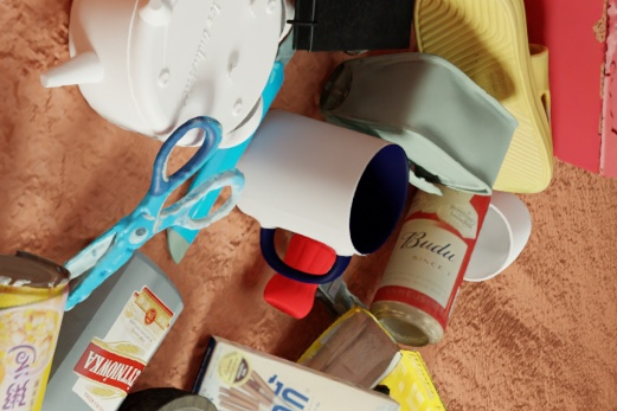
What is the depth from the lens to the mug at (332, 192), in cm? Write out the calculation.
Opposite edges: (241, 156), (401, 214)
Real size parallel to the image plane: about 11.8 cm
Apparent size = sqrt((401 - 241)^2 + (214 - 156)^2) = 170 px
Focal length: about 1090 px
Distance = focal length * real size / apparent size = 1090 * 11.8 / 170 = 75.7 cm
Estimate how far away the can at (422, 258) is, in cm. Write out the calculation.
Opposite edges: (455, 191), (397, 343)
Real size parallel to the image plane: about 14.4 cm
Apparent size = sqrt((455 - 397)^2 + (343 - 191)^2) = 163 px
Distance = focal length * real size / apparent size = 1090 * 14.4 / 163 = 96.3 cm
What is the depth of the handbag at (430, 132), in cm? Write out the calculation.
Opposite edges: (333, 69), (492, 193)
Real size parallel to the image plane: about 15.0 cm
Apparent size = sqrt((492 - 333)^2 + (193 - 69)^2) = 202 px
Distance = focal length * real size / apparent size = 1090 * 15.0 / 202 = 80.9 cm
